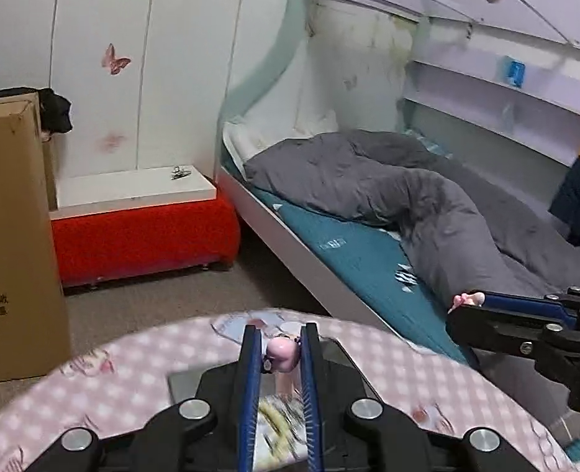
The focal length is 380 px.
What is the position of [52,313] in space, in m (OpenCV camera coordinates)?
(-0.700, 0.228, 0.961)

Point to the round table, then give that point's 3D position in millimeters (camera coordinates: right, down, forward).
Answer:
[42, 416], at (-209, 153, 249)

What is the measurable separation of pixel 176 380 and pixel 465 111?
2002 mm

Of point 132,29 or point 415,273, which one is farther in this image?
point 132,29

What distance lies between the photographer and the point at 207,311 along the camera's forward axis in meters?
1.44

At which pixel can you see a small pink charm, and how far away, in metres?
[281, 352], 0.122 metres

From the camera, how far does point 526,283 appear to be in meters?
0.94

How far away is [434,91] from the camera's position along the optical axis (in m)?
1.98

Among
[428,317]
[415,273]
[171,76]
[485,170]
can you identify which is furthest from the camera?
[485,170]

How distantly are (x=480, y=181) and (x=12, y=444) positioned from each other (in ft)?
5.19

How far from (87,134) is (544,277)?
1.75m

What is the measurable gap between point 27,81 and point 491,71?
84.07 inches

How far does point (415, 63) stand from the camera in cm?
203.4

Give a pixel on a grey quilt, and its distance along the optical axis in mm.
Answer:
(402,205), 1239 mm

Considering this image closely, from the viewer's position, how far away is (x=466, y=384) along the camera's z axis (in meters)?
0.36

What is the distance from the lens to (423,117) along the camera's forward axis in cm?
214.1

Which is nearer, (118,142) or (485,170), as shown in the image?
(118,142)

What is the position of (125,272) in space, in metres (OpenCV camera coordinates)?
(-0.645, 0.140, 1.403)

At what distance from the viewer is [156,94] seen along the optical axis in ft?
4.85

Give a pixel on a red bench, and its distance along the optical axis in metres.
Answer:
[148, 236], 1.382 metres

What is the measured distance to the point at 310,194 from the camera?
137.4 centimetres
